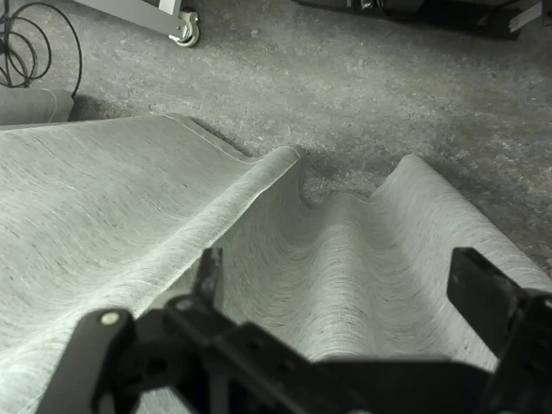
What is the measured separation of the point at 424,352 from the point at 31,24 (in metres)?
1.82

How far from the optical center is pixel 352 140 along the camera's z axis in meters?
1.44

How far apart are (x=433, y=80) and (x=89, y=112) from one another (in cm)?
126.2

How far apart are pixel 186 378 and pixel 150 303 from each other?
0.24 metres

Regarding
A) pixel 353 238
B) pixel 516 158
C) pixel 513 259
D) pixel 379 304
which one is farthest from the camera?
pixel 516 158

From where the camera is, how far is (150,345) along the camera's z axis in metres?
0.11

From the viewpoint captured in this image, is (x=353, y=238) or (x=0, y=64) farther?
(x=0, y=64)

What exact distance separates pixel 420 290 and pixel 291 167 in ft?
1.83

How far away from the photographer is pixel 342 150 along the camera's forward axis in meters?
1.46

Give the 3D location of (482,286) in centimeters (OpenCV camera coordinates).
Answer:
(6.6, 2.5, 14.0)

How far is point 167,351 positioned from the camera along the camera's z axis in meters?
0.11

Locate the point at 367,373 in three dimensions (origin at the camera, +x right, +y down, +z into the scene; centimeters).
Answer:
(2.0, 3.6, 9.3)

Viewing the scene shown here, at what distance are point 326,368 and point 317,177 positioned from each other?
4.640 feet

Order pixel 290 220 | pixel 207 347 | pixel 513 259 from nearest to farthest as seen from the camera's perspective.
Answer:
pixel 207 347 < pixel 513 259 < pixel 290 220

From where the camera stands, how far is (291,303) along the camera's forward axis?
2.058 ft

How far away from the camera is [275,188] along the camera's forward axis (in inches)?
35.12

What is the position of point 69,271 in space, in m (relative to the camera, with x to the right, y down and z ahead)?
(-0.263, 0.082, 0.523)

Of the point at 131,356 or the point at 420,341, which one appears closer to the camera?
the point at 131,356

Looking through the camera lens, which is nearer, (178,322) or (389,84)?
(178,322)

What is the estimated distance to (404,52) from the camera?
4.454 feet

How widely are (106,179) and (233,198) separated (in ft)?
0.90

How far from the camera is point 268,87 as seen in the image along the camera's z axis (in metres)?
1.47

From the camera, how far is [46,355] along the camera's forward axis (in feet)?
0.91
